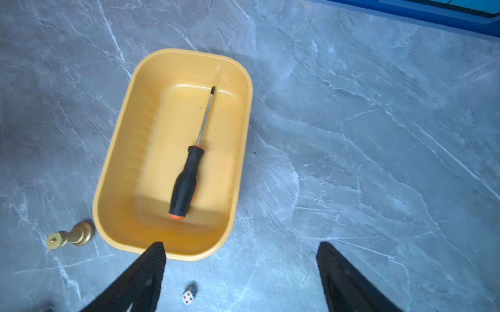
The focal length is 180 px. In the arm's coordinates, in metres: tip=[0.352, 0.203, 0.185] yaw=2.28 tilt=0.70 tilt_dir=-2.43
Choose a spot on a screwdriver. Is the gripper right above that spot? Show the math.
Screwdriver: at (189, 173)
Going straight down, the gripper lands at: (243, 215)
Error right in the picture ~ -0.075 m
Error up in the picture ~ 0.057 m
Picture right, in the arm's axes = (cos(yaw), sin(yaw)) = (cos(2.28), sin(2.28)) = (-0.651, 0.759)
Picture up, in the arm's axes = (-sin(yaw), cos(yaw)) = (-0.759, -0.651)
Move = error right * picture right + error up * picture up = -0.075 * (-0.651, 0.759) + 0.057 * (-0.759, -0.651) = (0.006, -0.094) m
Goal = tip + move = (0.352, 0.203) + (0.006, -0.094) = (0.358, 0.109) m
Length of the move = sqrt(0.006**2 + (-0.094)**2) = 0.094 m
Lined up (within 0.02 m)? 0.094 >= 0.02, so no
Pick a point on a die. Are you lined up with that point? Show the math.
Die: at (189, 297)
Going straight down, the gripper lands at: (243, 215)
Error right in the picture ~ -0.071 m
Error up in the picture ~ -0.096 m
Picture right, in the arm's axes = (cos(yaw), sin(yaw)) = (cos(2.28), sin(2.28)) = (-0.651, 0.759)
Picture up, in the arm's axes = (-sin(yaw), cos(yaw)) = (-0.759, -0.651)
Move = error right * picture right + error up * picture up = -0.071 * (-0.651, 0.759) + (-0.096) * (-0.759, -0.651) = (0.119, 0.009) m
Goal = tip + move = (0.352, 0.203) + (0.119, 0.009) = (0.471, 0.212) m
Length of the move = sqrt(0.119**2 + 0.009**2) = 0.119 m
Lined up (within 0.02 m)? 0.119 >= 0.02, so no
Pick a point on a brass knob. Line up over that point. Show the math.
Brass knob: at (70, 237)
Going straight down, the gripper lands at: (243, 215)
Error right in the picture ~ -0.227 m
Error up in the picture ~ -0.022 m
Picture right, in the arm's axes = (cos(yaw), sin(yaw)) = (cos(2.28), sin(2.28)) = (-0.651, 0.759)
Picture up, in the arm's axes = (-sin(yaw), cos(yaw)) = (-0.759, -0.651)
Move = error right * picture right + error up * picture up = -0.227 * (-0.651, 0.759) + (-0.022) * (-0.759, -0.651) = (0.164, -0.158) m
Goal = tip + move = (0.352, 0.203) + (0.164, -0.158) = (0.516, 0.045) m
Length of the move = sqrt(0.164**2 + (-0.158)**2) = 0.228 m
Lined up already (within 0.02 m)? 0.228 >= 0.02, so no
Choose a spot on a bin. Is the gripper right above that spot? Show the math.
Bin: at (173, 54)
Going straight down, the gripper lands at: (243, 215)
Error right in the picture ~ -0.097 m
Error up in the picture ~ 0.209 m
Picture right, in the arm's axes = (cos(yaw), sin(yaw)) = (cos(2.28), sin(2.28)) = (-0.651, 0.759)
Picture up, in the arm's axes = (-sin(yaw), cos(yaw)) = (-0.759, -0.651)
Move = error right * picture right + error up * picture up = -0.097 * (-0.651, 0.759) + 0.209 * (-0.759, -0.651) = (-0.095, -0.210) m
Goal = tip + move = (0.352, 0.203) + (-0.095, -0.210) = (0.257, -0.007) m
Length of the move = sqrt((-0.095)**2 + (-0.210)**2) = 0.230 m
Lined up (within 0.02 m)? 0.230 >= 0.02, so no
